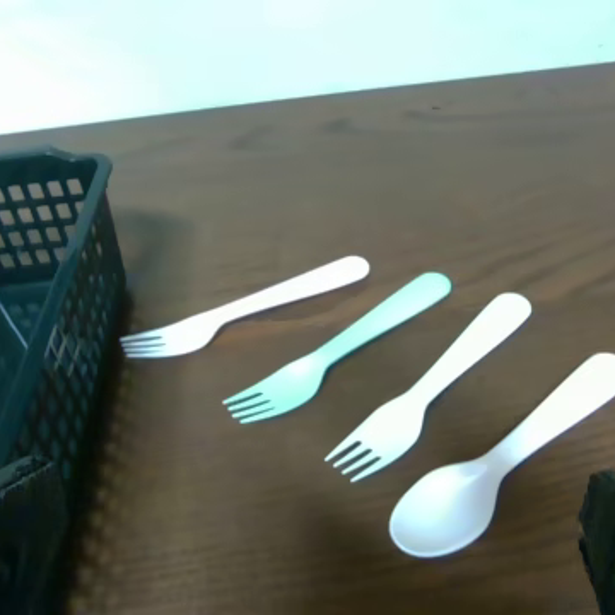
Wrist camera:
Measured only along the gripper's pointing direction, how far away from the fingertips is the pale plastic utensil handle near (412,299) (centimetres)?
23.9 cm
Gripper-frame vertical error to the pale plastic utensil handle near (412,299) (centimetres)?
6.7 cm down
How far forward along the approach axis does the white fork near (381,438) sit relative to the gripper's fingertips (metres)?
0.146 m
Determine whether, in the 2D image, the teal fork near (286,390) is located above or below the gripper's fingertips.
above
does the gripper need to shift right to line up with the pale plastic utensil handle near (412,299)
yes
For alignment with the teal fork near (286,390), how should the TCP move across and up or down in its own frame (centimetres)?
1.8 cm to the left / 9.2 cm down
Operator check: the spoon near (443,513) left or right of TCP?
right
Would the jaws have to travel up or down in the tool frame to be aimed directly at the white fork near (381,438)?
down
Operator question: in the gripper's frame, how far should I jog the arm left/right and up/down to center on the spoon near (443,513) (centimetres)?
5.3 cm to the right / 10.8 cm down
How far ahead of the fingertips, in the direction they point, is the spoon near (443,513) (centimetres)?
10.7 cm
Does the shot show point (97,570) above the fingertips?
no
